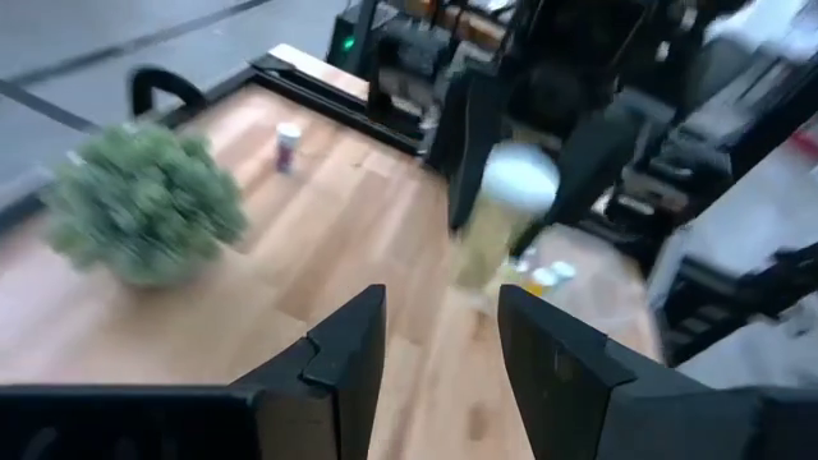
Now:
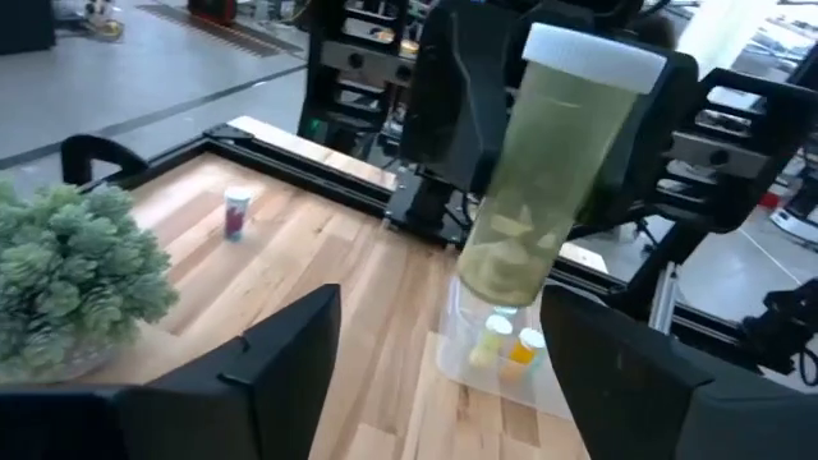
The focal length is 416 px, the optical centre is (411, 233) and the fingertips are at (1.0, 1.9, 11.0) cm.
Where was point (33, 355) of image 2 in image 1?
[161, 270]
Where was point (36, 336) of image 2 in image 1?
[160, 254]
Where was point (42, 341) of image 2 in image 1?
[165, 259]
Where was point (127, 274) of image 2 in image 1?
[215, 205]
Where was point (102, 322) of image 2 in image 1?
[200, 244]
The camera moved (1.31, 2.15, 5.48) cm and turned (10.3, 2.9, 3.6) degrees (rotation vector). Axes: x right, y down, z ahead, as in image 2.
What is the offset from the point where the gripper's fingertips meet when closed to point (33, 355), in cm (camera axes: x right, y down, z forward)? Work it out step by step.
In image 1: (161, 270)
Lens distortion: small
With the camera's turn undone = (161, 270) rotated by (-10.3, -2.9, -3.6) degrees = (127, 368)
Disparity in x = 127 − 33 = 94 px
Pixels from centre = 127 − 411 = -284 px
Depth = (focal length × move right − pixels from centre × move ahead) ÷ disparity = (416 × 1.31 − (-284) × 5.48) ÷ 94 = (544.96 − (-1556.32)) ÷ 94 = 2101.28 ÷ 94 = 22.4 cm
Right of the camera ≈ -20.7 cm
Down from the camera ≈ 6.7 cm
From the fingertips = (right, down, depth) − fingertips = (-20.7, 6.7, 22.4) − (1.0, 1.9, 11.0) = (-21.7, 4.8, 11.4) cm
Between the fingers? no
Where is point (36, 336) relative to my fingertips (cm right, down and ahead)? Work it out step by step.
In image 1: (160, 254)
Lens distortion: small
With the camera's turn undone = (160, 254) rotated by (-10.3, -2.9, -3.6) degrees = (127, 350)
Disparity in x = 127 − 36 = 91 px
Pixels from centre = 127 − 411 = -284 px
Depth = (focal length × move right − pixels from centre × move ahead) ÷ disparity = (416 × 1.31 − (-284) × 5.48) ÷ 91 = (544.96 − (-1556.32)) ÷ 91 = 2101.28 ÷ 91 = 23.1 cm
Right of the camera ≈ -21.2 cm
Down from the camera ≈ 5.8 cm
From the fingertips = (right, down, depth) − fingertips = (-21.2, 5.8, 23.1) − (1.0, 1.9, 11.0) = (-22.2, 3.9, 12.1) cm
Between the fingers? no
